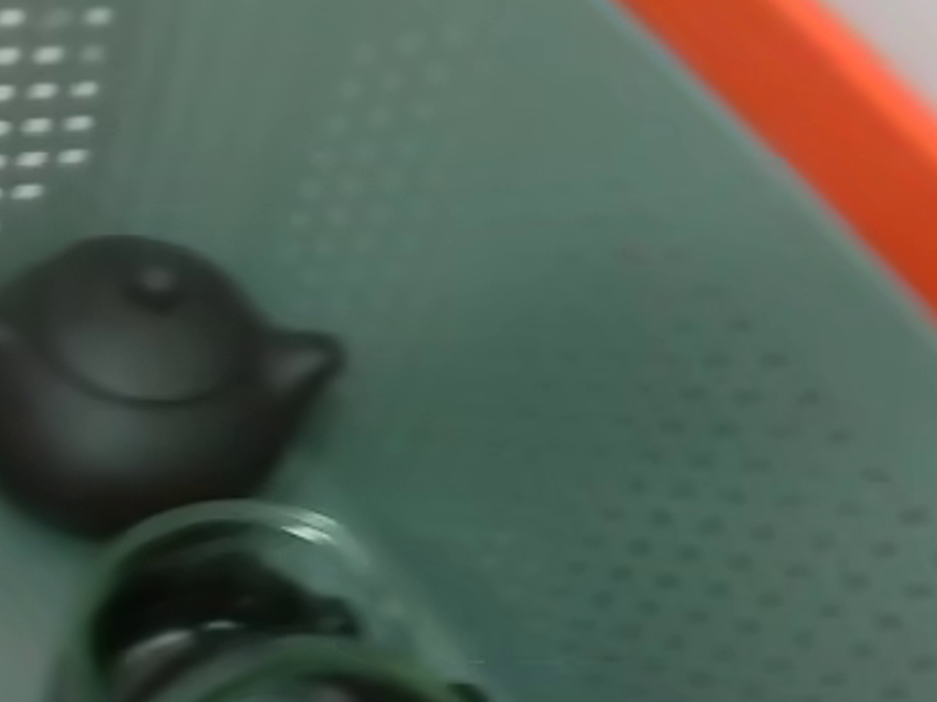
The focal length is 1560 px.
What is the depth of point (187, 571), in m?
0.350
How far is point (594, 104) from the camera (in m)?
0.307
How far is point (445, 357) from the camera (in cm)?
36.7
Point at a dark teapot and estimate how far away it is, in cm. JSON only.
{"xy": [122, 391], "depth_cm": 35.5}
